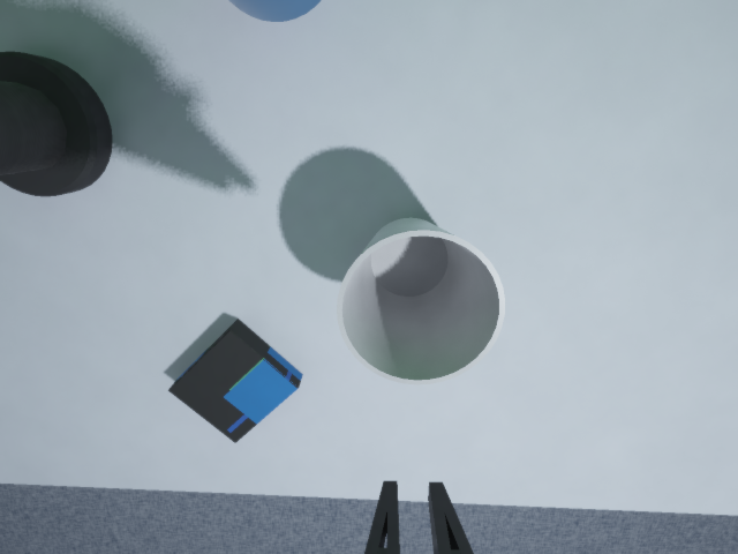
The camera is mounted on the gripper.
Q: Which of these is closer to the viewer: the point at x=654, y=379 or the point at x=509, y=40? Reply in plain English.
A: The closer one is the point at x=509, y=40.
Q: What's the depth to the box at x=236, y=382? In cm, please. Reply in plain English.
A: 33.8 centimetres, roughly.
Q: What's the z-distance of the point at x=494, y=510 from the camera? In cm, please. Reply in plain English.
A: It's about 124.3 centimetres away.
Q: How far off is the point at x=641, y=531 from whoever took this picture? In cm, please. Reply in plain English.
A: I'd estimate 125.5 centimetres.
